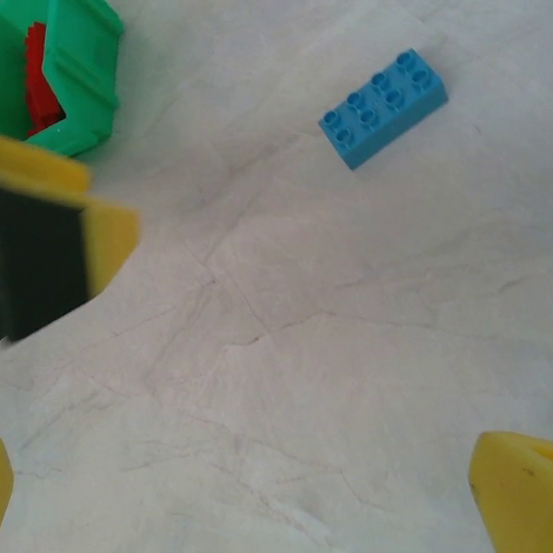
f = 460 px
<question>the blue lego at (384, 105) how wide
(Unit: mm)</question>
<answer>~36 millimeters</answer>
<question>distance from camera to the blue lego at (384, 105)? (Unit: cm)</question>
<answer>~25.5 centimeters</answer>
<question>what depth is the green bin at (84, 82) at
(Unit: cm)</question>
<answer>~39.3 centimeters</answer>
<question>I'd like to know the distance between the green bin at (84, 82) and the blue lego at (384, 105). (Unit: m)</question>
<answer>~0.262 meters</answer>
